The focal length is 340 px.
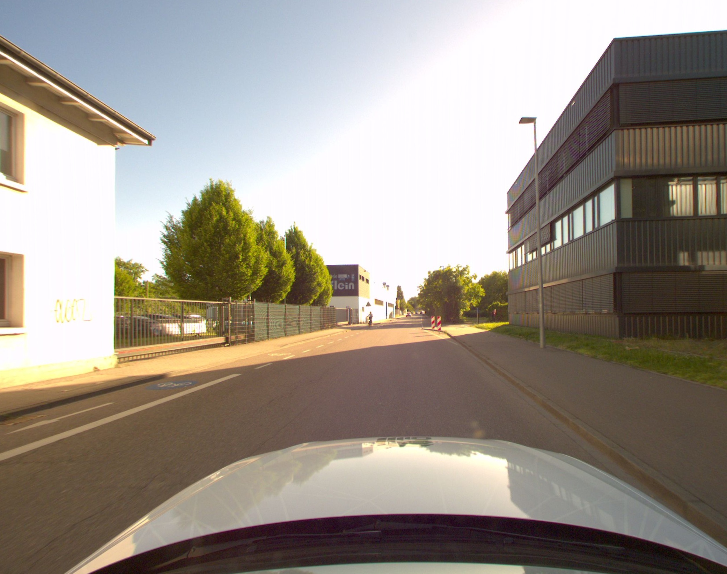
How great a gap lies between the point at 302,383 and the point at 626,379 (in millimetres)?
6788

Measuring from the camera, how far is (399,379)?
25.0 feet

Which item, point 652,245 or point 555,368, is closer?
point 555,368

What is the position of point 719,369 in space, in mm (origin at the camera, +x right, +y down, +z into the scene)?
(7082, 1604, 5930)

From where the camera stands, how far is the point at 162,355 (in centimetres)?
1367

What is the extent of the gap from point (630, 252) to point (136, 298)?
56.4 ft

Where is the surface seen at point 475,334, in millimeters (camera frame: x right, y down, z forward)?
(7139, 2993, 20663)

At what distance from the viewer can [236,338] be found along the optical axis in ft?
54.6

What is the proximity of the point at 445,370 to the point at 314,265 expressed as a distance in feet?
62.8

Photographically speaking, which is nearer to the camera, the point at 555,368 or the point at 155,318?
the point at 555,368

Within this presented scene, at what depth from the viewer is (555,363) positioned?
8524 millimetres

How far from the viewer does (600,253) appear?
13133 millimetres

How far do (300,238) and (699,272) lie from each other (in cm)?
2376

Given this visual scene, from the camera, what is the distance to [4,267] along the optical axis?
8.19 meters

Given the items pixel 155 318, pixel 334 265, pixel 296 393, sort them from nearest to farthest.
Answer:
pixel 296 393, pixel 155 318, pixel 334 265

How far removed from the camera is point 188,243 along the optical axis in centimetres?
1597

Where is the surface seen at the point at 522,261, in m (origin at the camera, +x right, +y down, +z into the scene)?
(11.96, -1.89, 24.35)

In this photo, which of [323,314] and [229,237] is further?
[323,314]

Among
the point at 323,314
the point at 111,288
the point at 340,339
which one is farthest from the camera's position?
the point at 323,314

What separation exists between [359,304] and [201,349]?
107 feet

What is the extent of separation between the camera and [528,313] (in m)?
22.5

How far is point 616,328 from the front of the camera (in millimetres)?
11934

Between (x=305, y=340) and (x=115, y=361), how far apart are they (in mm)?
10582
